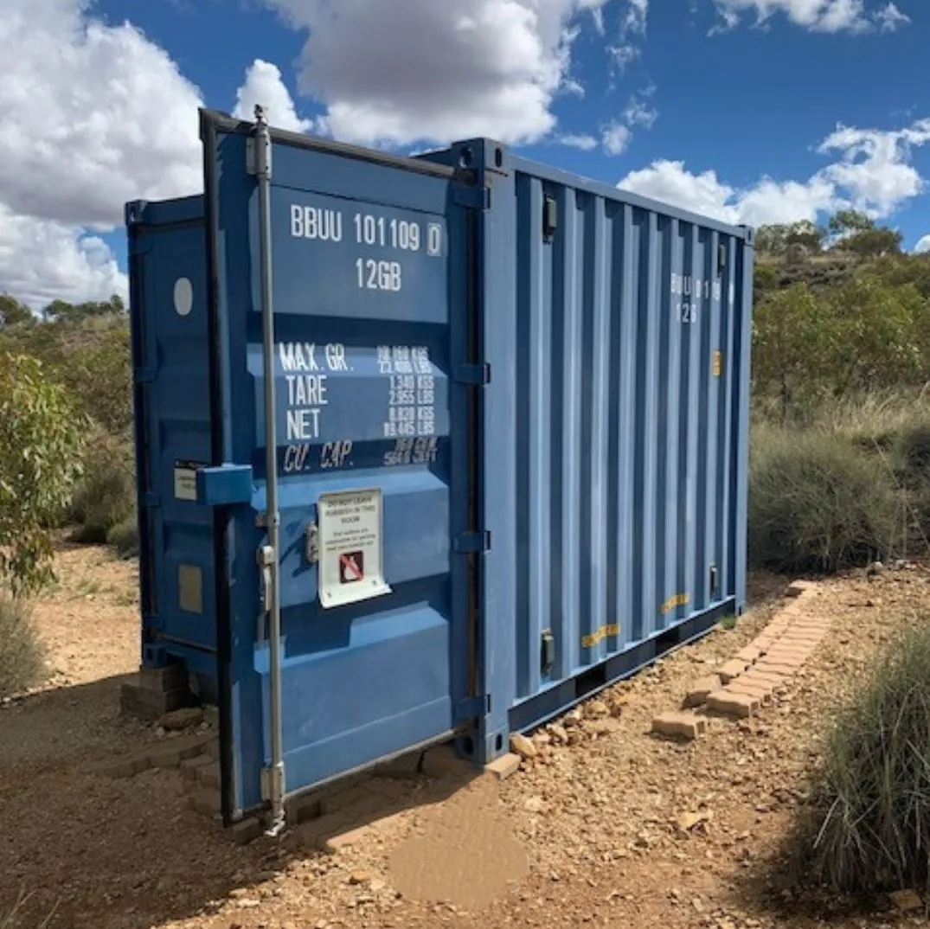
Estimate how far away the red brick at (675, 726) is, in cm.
492.4
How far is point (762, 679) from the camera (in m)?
5.461
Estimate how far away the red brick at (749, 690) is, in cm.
526.6
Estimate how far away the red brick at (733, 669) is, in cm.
566.4
